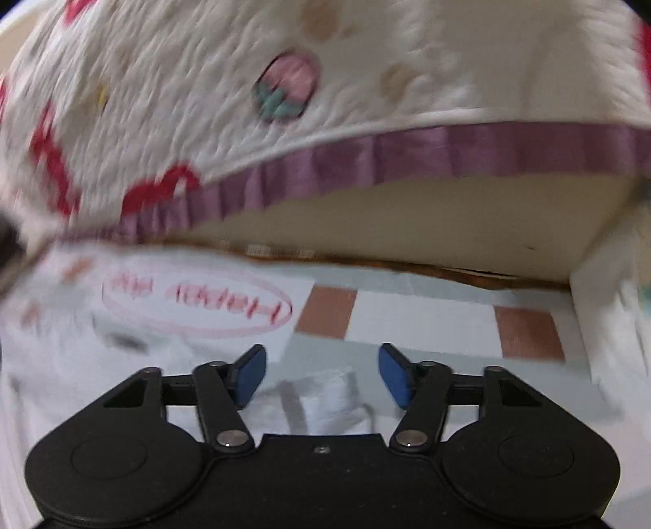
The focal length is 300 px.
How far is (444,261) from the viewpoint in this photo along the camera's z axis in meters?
0.294

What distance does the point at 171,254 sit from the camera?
0.374m

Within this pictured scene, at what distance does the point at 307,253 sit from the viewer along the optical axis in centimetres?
33.9

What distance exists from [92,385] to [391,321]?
26.5cm

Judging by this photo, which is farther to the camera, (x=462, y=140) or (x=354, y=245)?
(x=354, y=245)

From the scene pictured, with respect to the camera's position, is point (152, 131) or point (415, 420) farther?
point (152, 131)

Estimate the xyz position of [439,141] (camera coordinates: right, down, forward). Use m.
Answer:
(0.094, -0.111, 0.210)

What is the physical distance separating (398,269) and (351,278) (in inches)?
1.99

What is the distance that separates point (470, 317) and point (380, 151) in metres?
0.162

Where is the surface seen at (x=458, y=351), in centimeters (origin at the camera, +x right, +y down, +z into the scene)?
(10.8, 5.5, 21.9)

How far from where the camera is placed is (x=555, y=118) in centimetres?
15.8

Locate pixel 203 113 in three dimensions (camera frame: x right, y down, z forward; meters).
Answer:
(-0.123, -0.176, 0.268)

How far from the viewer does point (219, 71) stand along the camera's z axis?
23.6 centimetres

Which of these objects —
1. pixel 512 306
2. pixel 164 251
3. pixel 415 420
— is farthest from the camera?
pixel 164 251

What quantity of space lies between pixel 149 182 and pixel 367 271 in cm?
29.7

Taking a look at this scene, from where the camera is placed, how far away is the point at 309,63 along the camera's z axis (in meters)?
0.214

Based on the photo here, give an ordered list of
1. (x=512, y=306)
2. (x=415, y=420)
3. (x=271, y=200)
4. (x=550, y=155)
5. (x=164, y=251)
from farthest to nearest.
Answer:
1. (x=164, y=251)
2. (x=271, y=200)
3. (x=512, y=306)
4. (x=550, y=155)
5. (x=415, y=420)

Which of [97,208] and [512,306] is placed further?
[97,208]

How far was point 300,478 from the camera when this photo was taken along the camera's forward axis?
0.155 ft

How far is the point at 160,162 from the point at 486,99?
1.150 ft

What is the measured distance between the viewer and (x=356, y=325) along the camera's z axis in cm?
25.3

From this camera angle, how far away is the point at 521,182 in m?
0.211

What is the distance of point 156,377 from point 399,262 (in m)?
0.274
